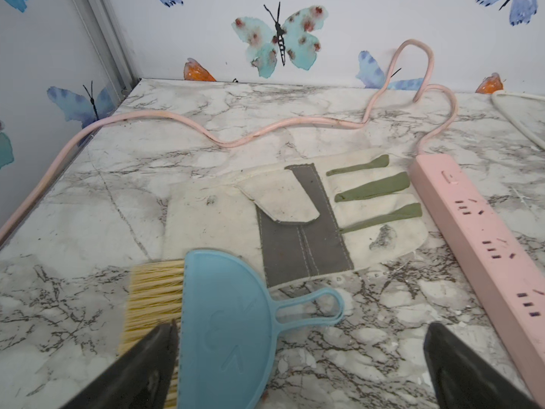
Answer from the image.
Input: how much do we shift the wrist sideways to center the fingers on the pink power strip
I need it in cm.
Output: Right: 16.6 cm
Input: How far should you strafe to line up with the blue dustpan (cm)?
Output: Left: 4.7 cm
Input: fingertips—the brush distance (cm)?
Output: Around 13.9 cm
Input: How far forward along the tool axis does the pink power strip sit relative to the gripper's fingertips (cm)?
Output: Around 8.5 cm
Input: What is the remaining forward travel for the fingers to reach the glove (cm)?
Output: Around 14.4 cm
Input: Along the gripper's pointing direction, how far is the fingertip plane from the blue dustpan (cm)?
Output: Around 5.6 cm
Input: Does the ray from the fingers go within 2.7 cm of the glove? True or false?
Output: False
